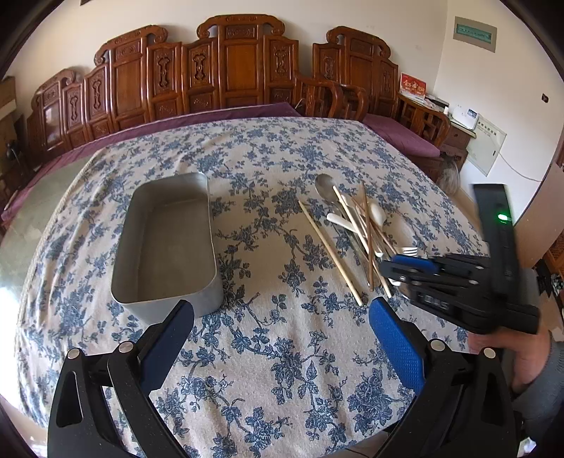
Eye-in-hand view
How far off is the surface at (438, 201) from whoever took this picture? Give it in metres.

0.41 metres

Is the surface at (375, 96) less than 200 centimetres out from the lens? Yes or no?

yes

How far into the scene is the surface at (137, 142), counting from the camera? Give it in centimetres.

52 centimetres

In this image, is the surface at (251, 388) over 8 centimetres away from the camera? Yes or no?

yes

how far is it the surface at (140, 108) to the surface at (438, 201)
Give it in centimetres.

150 centimetres

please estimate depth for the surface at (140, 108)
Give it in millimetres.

919 millimetres

